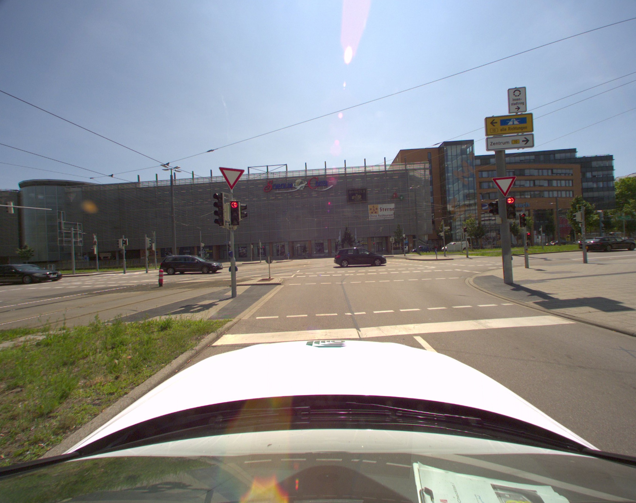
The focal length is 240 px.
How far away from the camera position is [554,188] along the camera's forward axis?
68834 millimetres

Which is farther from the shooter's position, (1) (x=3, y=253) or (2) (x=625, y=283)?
(1) (x=3, y=253)

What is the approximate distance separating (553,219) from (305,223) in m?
62.2

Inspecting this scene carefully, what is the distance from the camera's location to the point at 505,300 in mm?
6637

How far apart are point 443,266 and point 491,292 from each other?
9.49 m

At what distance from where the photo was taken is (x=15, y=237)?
7100cm

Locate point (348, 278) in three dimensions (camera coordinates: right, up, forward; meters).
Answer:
(1.32, -1.46, 12.24)

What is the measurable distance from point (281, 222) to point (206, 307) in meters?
59.0

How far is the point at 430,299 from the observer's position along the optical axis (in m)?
7.00

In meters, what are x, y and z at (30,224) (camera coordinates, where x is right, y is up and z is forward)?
(-82.83, 7.06, 67.54)

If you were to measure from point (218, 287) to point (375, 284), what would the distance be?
22.8 ft

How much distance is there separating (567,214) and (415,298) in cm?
3402

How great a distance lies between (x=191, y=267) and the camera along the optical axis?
18.8m

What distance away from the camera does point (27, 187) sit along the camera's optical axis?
70.9 m

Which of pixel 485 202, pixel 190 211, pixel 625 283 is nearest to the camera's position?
pixel 625 283

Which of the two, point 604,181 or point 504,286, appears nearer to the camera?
point 504,286

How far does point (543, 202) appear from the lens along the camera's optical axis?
6825cm

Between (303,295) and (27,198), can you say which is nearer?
(303,295)

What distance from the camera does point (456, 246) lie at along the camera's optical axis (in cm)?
4253

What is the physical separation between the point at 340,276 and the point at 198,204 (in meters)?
64.3

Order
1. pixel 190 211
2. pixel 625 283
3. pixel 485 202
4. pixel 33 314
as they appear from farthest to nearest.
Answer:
pixel 190 211
pixel 485 202
pixel 625 283
pixel 33 314

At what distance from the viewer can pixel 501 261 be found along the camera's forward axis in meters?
18.8

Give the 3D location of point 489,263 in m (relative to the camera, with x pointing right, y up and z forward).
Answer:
(12.18, -1.00, 17.36)
